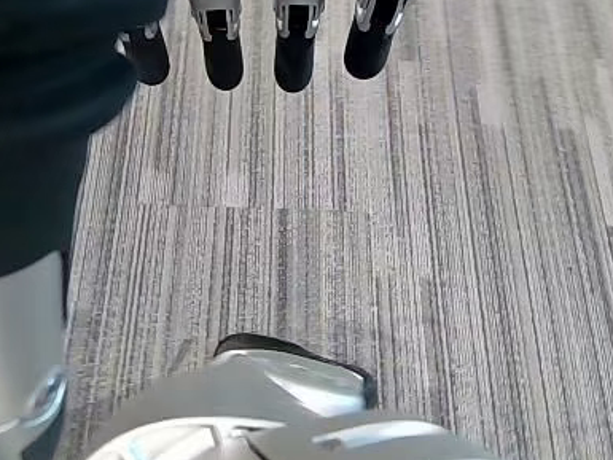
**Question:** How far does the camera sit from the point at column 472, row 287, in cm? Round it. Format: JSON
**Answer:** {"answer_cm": 69}

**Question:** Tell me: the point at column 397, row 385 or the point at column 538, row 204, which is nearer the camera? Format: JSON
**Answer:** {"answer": "point at column 397, row 385"}

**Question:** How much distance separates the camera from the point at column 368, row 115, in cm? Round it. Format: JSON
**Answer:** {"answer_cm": 73}

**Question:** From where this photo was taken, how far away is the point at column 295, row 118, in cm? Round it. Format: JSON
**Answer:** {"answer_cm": 71}

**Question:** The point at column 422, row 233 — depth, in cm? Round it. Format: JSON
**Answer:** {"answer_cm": 70}

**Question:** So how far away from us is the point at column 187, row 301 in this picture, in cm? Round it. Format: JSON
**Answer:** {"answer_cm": 61}

